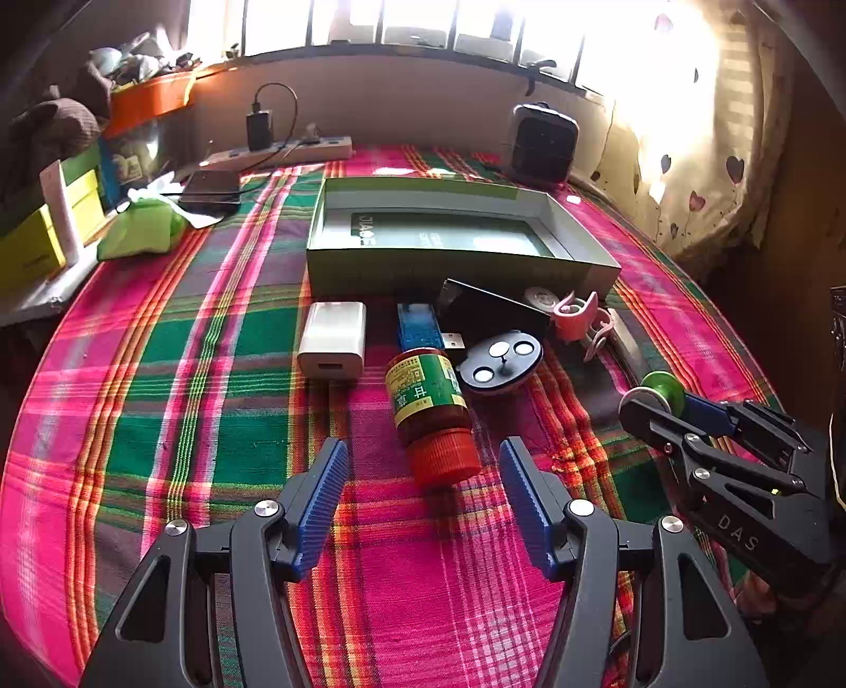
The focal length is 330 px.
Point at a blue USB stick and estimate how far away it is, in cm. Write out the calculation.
Position in the image: (420, 328)
Edge pixels: (397, 327), (438, 326)
Span in the image = sqrt((438 - 397)^2 + (327 - 326)^2) = 41 px
Physical span ≈ 2.2 cm
Distance from the camera = focal length * physical span / span in the image = 330 * 2.2 / 41 = 17.7 cm
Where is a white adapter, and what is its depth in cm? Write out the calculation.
Position in the image: (332, 338)
Edge pixels: (300, 339), (365, 342)
Span in the image = sqrt((365 - 300)^2 + (342 - 339)^2) = 65 px
Physical span ≈ 3.3 cm
Distance from the camera = focal length * physical span / span in the image = 330 * 3.3 / 65 = 16.8 cm
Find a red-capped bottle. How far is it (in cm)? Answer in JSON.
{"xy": [431, 417], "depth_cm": 12.5}
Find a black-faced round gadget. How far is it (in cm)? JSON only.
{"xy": [500, 363], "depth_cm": 16.4}
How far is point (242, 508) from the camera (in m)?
0.12
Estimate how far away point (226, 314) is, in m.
0.19
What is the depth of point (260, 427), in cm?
14.2
